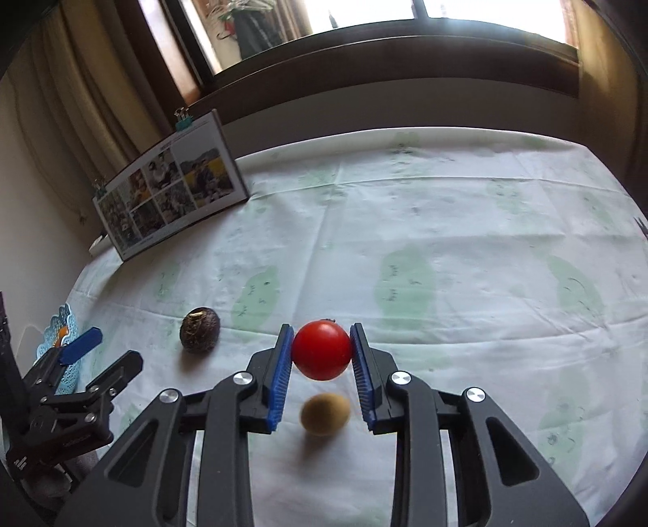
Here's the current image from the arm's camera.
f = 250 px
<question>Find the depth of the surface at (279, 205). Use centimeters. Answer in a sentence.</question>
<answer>Looking through the camera, the surface at (279, 205) is about 29cm away.</answer>
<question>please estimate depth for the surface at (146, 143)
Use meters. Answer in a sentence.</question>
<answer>The surface at (146, 143) lies at roughly 0.60m from the camera.</answer>
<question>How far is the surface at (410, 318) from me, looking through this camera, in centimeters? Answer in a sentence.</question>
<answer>From the lens, the surface at (410, 318) is about 16cm away.</answer>
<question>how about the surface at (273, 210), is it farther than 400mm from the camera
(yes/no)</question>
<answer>No.</answer>
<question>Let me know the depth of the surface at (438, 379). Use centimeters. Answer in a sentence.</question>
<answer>Along the camera's viewing axis, the surface at (438, 379) is 12cm out.</answer>
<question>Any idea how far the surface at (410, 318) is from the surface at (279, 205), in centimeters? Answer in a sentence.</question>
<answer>The 3D distance between the surface at (410, 318) and the surface at (279, 205) comes to 21cm.</answer>
